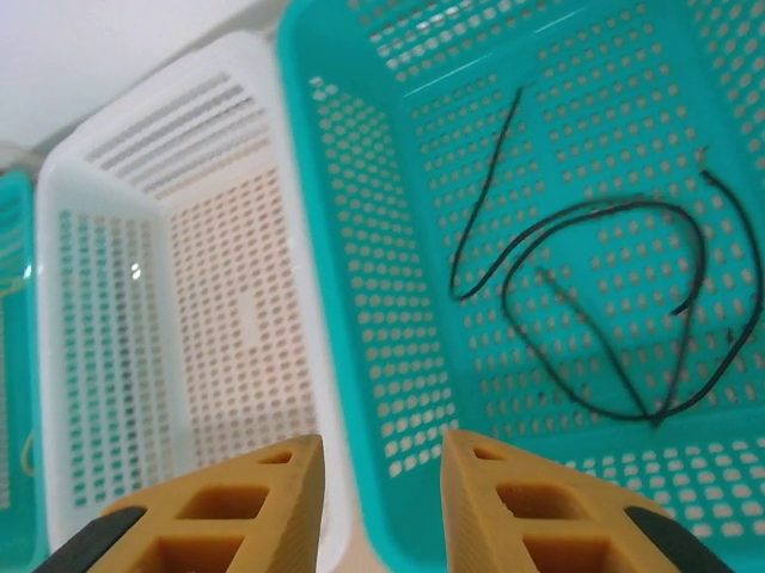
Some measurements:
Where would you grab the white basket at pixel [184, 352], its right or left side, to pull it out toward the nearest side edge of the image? Left.
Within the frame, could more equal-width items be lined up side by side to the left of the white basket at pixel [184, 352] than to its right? No.
